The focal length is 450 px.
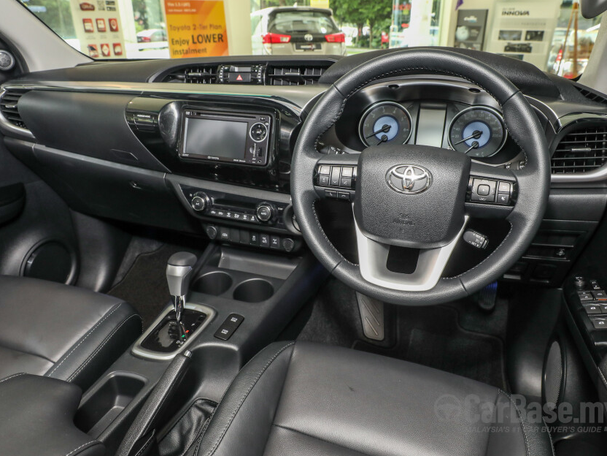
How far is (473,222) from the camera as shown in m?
1.17

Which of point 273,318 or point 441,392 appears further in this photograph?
point 273,318

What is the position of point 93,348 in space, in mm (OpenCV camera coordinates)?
(-556, 321, 1218)

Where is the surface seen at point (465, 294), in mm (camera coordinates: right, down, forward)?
(317, 129, 867)

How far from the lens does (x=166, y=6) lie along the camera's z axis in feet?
14.0

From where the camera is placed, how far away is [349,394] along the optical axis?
37.7 inches

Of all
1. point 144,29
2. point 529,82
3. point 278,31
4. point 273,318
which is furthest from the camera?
point 278,31

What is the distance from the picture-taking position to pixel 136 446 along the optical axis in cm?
91

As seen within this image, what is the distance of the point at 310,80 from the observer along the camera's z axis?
55.7 inches

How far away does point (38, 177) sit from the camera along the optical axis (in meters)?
2.03

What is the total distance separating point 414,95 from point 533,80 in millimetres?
302

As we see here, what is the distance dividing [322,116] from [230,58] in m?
0.80

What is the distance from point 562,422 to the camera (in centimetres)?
123

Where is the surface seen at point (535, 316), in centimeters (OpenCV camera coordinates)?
(82, 31, 155)

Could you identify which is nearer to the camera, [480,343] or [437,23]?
[480,343]

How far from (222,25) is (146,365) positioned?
451 cm

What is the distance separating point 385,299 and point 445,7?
6.48m

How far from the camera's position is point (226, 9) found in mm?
4945

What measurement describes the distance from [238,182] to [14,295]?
716 millimetres

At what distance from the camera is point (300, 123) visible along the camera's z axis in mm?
1253

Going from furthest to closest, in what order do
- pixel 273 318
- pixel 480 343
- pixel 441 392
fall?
pixel 480 343, pixel 273 318, pixel 441 392

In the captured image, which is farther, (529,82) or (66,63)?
(66,63)

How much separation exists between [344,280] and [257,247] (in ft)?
2.41
